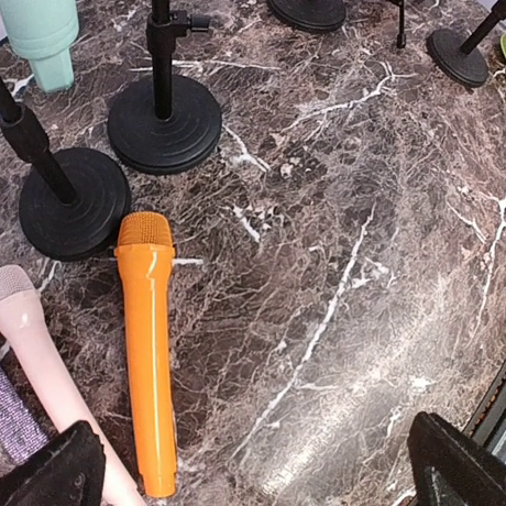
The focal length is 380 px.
Operator: Please say distance from gripper finger tip until the stand @ (164, 129).
Robot: about 30.7 cm
Operator: fingers -> the glitter mic @ (10, 420): lateral, vertical, depth?
Robot: 19.6 cm left, 14.0 cm down, 9.7 cm forward
Operator: The orange mic @ (144, 252), left or right of the fingertips, and how much?
Robot: 8.3 cm left
Operator: Am I, at my fingertips, closer than 40 cm to the pink mic @ (10, 292)?
Robot: yes
